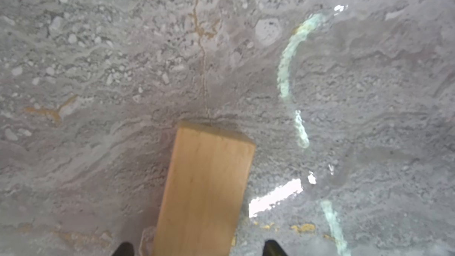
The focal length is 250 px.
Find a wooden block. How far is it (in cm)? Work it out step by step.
Pixel: (211, 162)
Edge pixels: (156, 229), (230, 246)
Apparent span = √((230 − 156)² + (246 − 229)²) = 76 px
Actual span ≈ 2.9 cm
Distance = focal length × actual span / apparent span = 250 × 2.9 / 76 = 9.5 cm
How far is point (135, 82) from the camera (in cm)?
10.1
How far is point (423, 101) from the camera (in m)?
0.110
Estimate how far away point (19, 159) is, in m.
0.102
